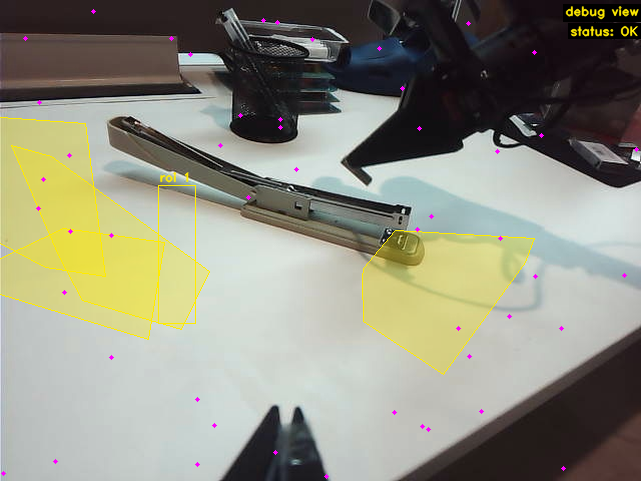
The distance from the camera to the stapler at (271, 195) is 39 cm.
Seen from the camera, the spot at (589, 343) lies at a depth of 32 cm.
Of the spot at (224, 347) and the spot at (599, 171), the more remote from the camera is the spot at (599, 171).
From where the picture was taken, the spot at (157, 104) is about 59 cm away.
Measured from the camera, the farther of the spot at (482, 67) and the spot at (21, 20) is the spot at (21, 20).
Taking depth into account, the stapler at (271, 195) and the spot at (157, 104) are 30 cm apart.
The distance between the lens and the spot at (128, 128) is 39 cm.
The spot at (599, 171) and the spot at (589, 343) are 36 cm apart.
